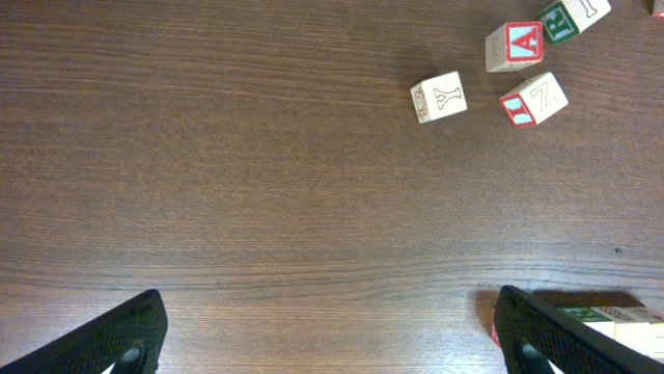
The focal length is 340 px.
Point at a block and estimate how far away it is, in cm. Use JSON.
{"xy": [439, 98], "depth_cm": 25.7}
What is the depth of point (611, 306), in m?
0.313
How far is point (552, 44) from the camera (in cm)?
29.0
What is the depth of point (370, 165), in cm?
28.8
